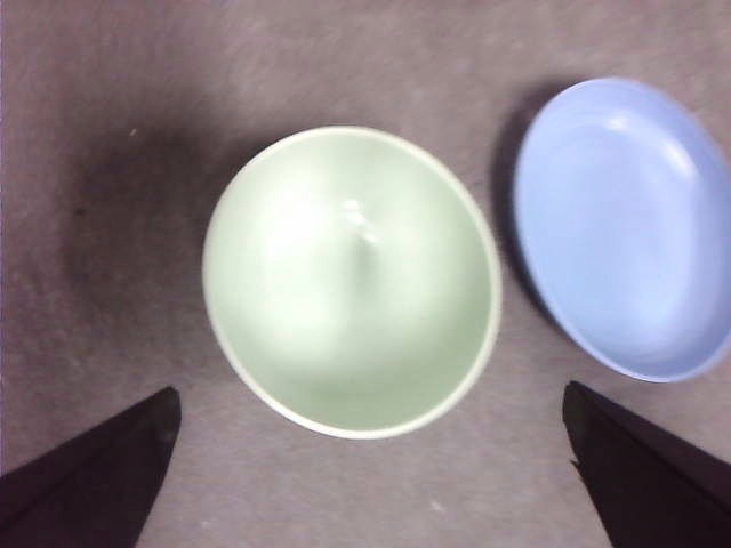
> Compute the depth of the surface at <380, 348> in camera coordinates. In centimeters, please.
27.2
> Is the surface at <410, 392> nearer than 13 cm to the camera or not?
No.
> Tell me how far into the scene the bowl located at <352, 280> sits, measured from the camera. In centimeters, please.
27.7
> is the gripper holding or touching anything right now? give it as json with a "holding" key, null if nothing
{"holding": null}
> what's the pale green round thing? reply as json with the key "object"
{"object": "bowl"}
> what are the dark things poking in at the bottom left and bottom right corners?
the gripper's fingers
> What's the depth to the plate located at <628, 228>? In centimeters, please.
35.6
